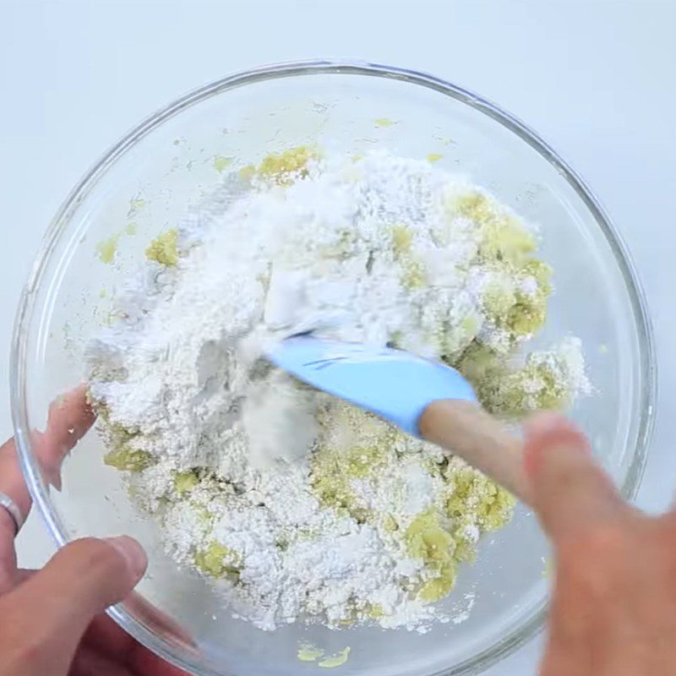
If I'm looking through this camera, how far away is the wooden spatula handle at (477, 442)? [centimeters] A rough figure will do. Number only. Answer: 45
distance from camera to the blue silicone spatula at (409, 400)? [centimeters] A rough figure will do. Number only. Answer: 48
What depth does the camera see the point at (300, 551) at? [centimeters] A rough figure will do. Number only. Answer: 53
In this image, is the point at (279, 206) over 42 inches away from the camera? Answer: No
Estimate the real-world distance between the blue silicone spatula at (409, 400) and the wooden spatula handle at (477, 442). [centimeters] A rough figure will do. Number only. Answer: 4
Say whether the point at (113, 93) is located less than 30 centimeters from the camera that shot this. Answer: No
